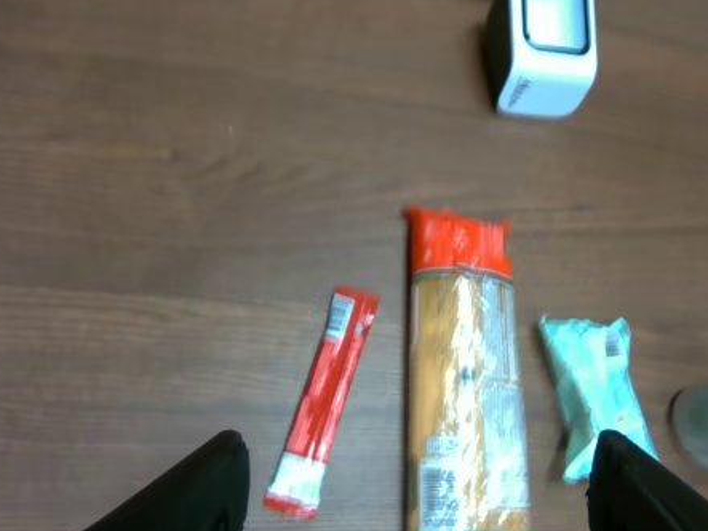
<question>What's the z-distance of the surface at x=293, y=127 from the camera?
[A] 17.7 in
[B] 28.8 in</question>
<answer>[A] 17.7 in</answer>
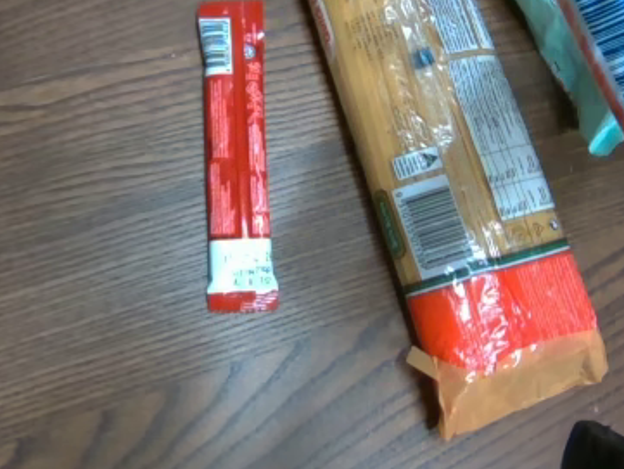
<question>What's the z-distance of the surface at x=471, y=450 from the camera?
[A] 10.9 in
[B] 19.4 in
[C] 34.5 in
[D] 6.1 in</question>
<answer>[A] 10.9 in</answer>
